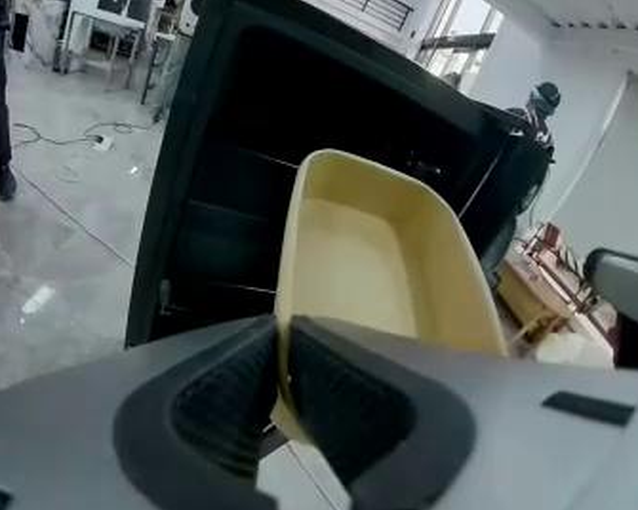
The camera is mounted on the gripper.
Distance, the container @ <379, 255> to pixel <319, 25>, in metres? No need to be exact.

0.19

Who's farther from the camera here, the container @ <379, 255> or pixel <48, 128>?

pixel <48, 128>

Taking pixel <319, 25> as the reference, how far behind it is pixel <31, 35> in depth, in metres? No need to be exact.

1.29

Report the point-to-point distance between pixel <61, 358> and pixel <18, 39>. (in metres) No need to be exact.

3.25

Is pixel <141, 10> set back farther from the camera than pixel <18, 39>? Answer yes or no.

yes

